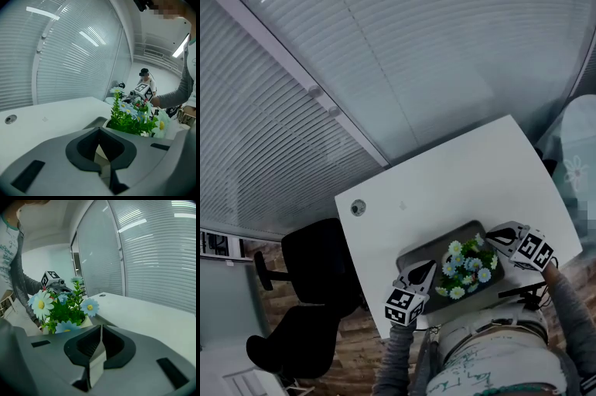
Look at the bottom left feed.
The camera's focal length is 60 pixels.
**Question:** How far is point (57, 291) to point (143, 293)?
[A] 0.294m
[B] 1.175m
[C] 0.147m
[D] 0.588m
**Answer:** D

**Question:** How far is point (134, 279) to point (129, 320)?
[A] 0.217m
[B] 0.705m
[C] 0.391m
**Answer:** C

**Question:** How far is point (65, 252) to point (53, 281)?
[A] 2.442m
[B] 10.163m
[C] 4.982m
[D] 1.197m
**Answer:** A

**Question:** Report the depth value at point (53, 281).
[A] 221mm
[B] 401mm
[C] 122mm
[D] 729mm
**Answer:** A

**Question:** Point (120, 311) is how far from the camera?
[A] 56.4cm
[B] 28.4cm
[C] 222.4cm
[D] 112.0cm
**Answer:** B

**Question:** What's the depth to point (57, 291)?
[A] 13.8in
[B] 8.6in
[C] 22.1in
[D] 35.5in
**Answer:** B

